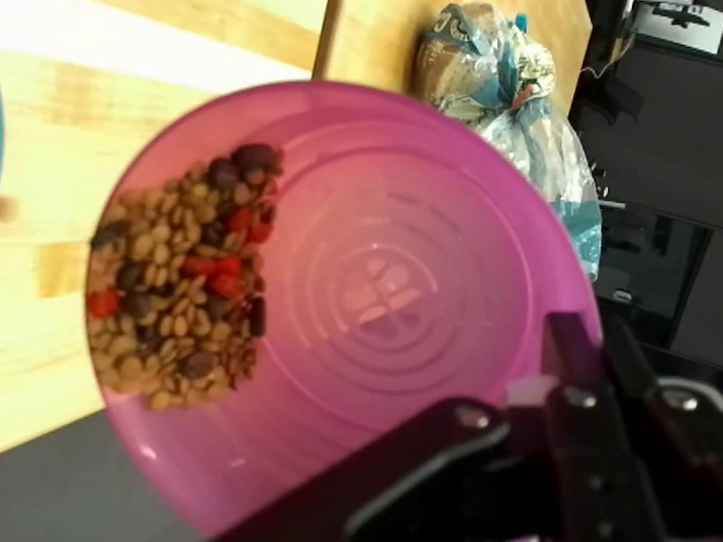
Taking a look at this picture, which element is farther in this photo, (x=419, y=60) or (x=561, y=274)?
(x=419, y=60)

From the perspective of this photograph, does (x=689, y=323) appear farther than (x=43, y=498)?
Yes

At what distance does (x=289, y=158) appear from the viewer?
18.2 cm

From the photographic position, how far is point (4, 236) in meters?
0.315

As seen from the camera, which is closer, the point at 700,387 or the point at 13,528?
the point at 700,387

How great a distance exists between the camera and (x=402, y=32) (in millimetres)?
650

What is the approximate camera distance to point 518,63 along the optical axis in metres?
0.692

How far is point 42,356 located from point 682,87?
524.5cm

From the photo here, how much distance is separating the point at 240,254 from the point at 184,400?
0.037m

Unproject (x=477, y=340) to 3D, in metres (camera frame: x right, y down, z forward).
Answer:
(0.029, 0.017, 0.184)

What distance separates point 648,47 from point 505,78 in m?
4.812

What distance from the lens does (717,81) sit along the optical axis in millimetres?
4767

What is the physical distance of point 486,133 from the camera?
2.205 ft

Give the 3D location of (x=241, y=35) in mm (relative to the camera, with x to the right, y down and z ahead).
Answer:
(-65, -130, 429)

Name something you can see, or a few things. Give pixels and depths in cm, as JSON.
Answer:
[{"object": "grain mix", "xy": [179, 294], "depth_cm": 18.1}, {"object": "purple bowl", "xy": [400, 222], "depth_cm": 18.3}]

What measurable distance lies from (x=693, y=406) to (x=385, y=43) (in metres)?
0.547

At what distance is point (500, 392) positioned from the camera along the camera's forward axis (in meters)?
0.183

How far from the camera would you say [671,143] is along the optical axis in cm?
501.2
